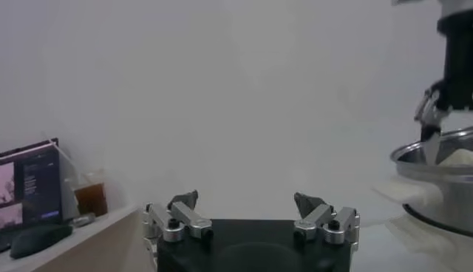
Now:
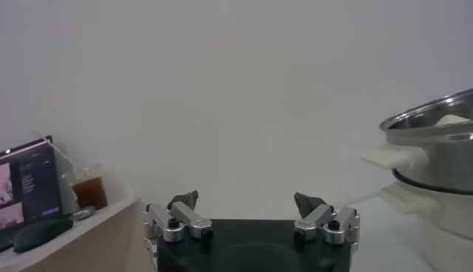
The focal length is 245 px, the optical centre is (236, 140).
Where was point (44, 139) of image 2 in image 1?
[50, 141]
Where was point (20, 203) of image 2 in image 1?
[20, 204]
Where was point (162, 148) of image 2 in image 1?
[166, 159]
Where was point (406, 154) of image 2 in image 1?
[420, 190]
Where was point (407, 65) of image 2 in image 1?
[418, 92]
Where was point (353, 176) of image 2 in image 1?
[358, 200]
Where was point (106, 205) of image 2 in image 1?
[106, 211]
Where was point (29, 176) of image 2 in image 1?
[32, 177]
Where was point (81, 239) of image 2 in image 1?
[78, 245]
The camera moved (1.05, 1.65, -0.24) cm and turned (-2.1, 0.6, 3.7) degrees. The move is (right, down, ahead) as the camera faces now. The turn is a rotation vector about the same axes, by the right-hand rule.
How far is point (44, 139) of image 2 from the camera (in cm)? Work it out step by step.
Match in image 1: (50, 141)
Lens distortion: small
With the camera's turn undone = (50, 141) rotated by (2.1, -0.6, -3.7) degrees = (46, 144)
Shift in y = 144 - 139 = 5 px, too small to triangulate
Estimated depth ≈ 73.1 cm
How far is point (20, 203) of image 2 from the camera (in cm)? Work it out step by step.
Match in image 1: (20, 204)
Lens distortion: small
With the camera's turn undone = (20, 204) rotated by (2.1, -0.6, -3.7) degrees = (22, 209)
Shift in y = 209 - 203 = 6 px, too small to triangulate
Estimated depth ≈ 72.8 cm
